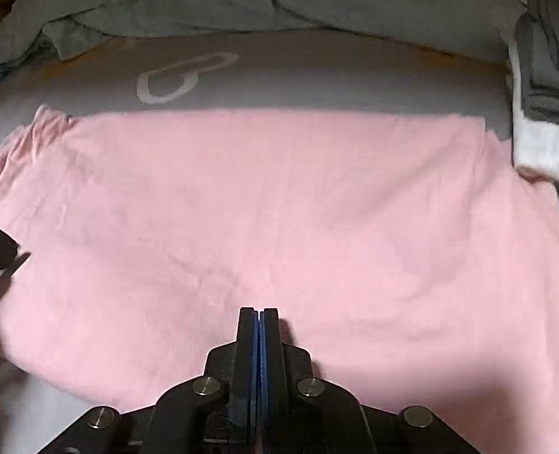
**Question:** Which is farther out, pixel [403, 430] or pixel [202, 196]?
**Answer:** pixel [202, 196]

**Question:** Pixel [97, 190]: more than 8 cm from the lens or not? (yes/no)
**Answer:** yes

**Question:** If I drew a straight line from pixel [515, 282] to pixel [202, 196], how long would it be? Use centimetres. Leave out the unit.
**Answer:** 16.0

